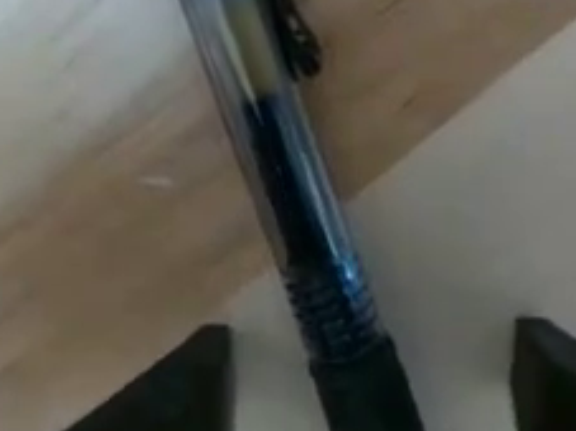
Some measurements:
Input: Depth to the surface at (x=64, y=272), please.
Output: about 3.8in
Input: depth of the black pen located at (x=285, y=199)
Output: about 3.4in
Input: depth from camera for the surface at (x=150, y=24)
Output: about 3.4in
